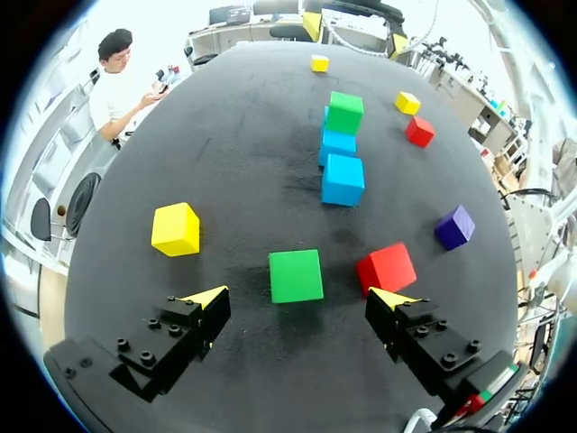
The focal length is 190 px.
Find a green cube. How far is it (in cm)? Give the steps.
Position in the image: (295, 270)
Edge pixels: (294, 250), (297, 300)
Apparent size = sqrt((297 - 294)**2 + (300 - 250)**2) = 50 px
True size ~ 3.0 cm
Depth = focal length * true size / apparent size = 190 * 3.0 / 50 = 11.4 cm
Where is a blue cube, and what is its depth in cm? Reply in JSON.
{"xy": [343, 176], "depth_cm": 14.2}
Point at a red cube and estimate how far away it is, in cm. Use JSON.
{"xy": [385, 270], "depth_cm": 11.2}
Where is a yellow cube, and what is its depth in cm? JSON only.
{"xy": [407, 103], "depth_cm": 23.4}
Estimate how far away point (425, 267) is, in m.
0.144
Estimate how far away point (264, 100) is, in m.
0.236
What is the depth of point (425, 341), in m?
0.045
